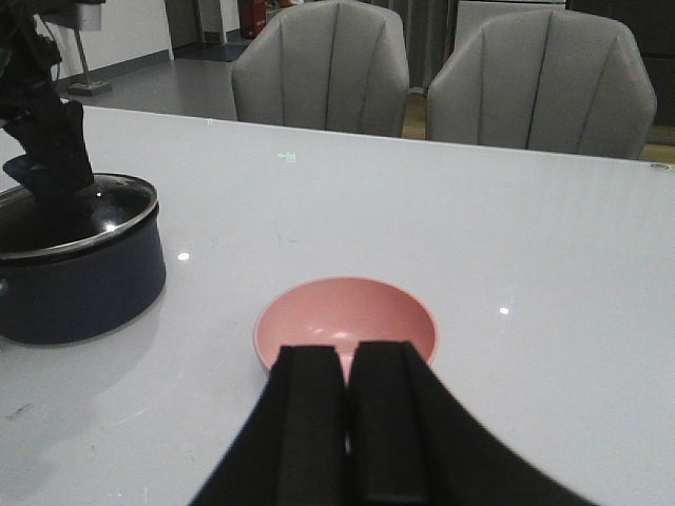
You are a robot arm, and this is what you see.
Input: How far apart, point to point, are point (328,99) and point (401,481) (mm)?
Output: 1421mm
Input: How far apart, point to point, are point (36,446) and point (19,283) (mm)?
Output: 124mm
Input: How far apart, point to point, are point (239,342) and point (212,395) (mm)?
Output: 63mm
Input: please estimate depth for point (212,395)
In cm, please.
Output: 39.9cm
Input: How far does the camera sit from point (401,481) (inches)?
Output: 3.0in
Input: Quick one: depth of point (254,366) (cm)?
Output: 42.6cm
